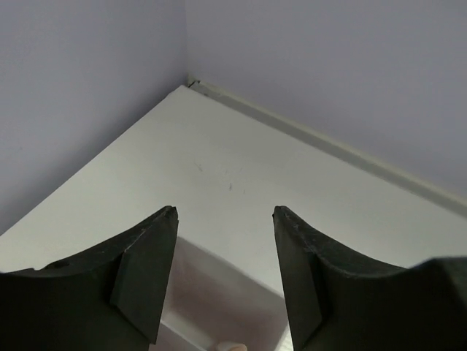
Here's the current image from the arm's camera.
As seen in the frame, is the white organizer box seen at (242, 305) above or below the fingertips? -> Below.
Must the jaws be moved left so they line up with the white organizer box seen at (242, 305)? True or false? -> False.
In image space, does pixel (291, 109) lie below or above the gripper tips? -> Above.
